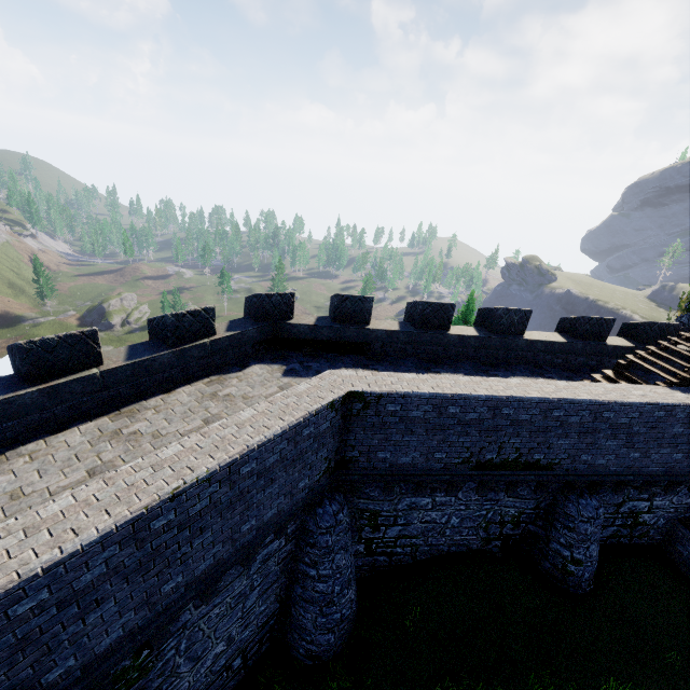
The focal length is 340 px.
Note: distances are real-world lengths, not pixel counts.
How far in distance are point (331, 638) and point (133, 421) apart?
8.37m

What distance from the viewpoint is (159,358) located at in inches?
338

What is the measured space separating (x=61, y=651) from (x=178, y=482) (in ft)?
7.85

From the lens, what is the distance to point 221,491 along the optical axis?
5.86m

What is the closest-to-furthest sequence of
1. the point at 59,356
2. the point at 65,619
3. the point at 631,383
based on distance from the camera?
the point at 65,619, the point at 59,356, the point at 631,383

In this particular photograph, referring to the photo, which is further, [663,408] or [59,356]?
[663,408]

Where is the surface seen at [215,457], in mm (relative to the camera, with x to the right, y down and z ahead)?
(-2156, 1870, 5727)

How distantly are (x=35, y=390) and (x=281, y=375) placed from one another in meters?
5.52

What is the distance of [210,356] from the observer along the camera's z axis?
9.84m

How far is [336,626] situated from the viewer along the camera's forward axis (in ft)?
32.9

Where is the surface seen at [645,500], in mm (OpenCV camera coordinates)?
(10491, 5443, 12055)

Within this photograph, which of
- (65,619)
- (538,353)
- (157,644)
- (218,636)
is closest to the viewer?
(65,619)

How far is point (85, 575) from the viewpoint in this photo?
4.41 m

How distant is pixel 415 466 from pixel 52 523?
764cm

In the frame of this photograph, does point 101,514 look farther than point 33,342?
No

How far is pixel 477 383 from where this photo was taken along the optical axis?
9203 mm

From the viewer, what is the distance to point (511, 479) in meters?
10.2

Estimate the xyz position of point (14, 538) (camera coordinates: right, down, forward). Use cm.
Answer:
(-400, 234, 417)

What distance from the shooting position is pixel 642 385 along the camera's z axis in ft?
33.9

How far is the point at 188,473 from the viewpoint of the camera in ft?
17.6

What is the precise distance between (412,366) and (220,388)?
6320 mm

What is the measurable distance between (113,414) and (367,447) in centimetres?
609

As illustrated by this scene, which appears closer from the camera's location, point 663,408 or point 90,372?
point 90,372
